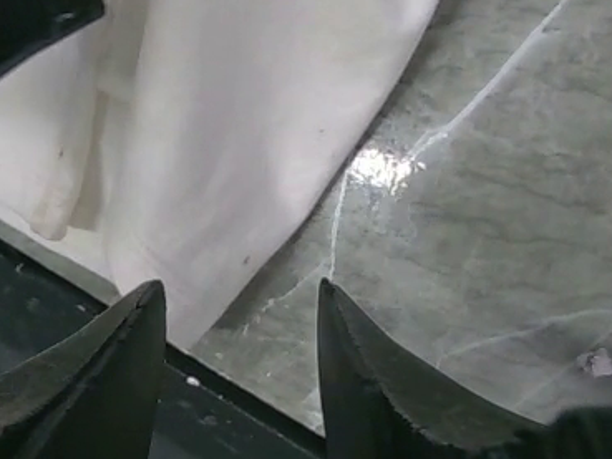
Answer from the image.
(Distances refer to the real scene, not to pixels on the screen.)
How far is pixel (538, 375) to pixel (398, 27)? A string stretched from pixel (538, 375) to pixel (398, 27) would measure 4.4 inches.
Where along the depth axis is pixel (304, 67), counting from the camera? The distance between the lens and pixel (304, 67) is 7.9 inches.
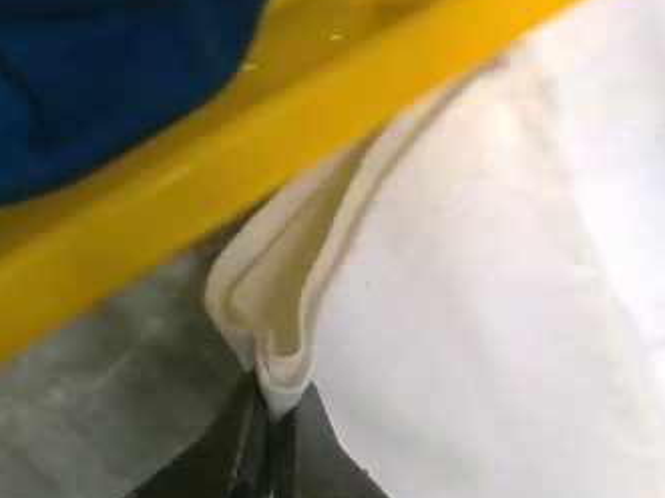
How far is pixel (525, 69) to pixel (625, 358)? A string stretched from pixel (525, 69) to pixel (625, 358) would measure 3.7 inches.
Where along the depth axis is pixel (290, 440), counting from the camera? The distance between the lens and pixel (290, 440) is 4.3 inches.
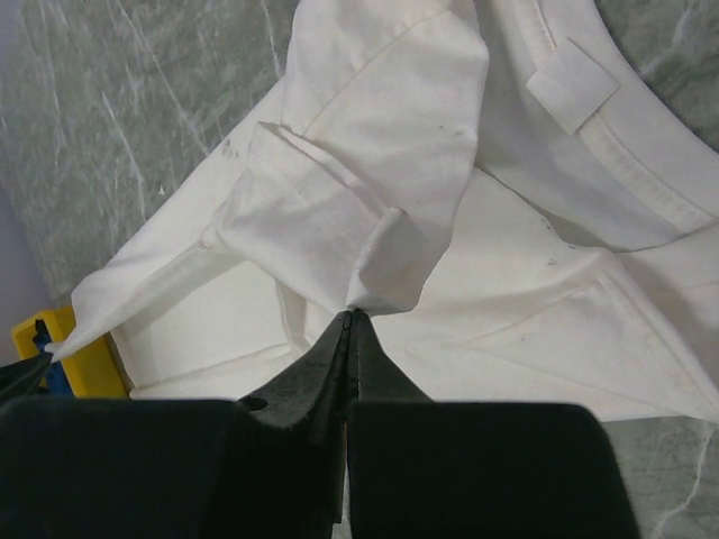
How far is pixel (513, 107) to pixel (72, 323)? A string stretched from pixel (513, 107) to pixel (72, 323) would measure 25.5 inches.
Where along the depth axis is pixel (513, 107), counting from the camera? The distance between the lens and pixel (513, 107) is 8.2 inches.
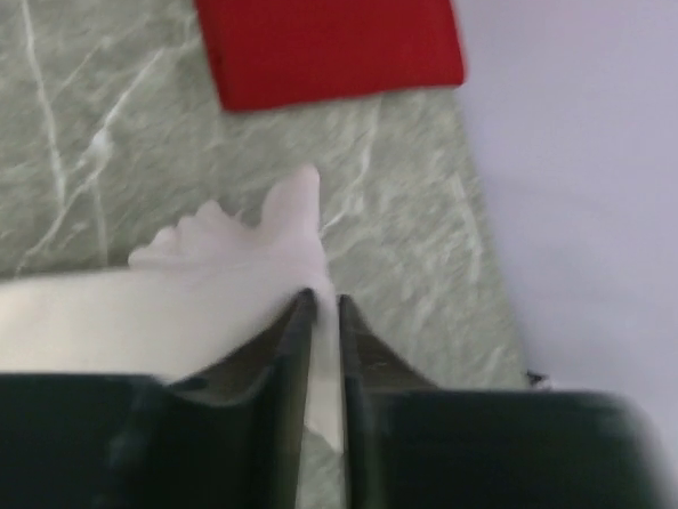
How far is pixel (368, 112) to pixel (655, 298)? A string stretched from pixel (368, 112) to pixel (655, 298) would measure 13.6 inches.
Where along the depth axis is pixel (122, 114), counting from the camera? The distance between the lens and pixel (122, 114) is 11.6 inches.
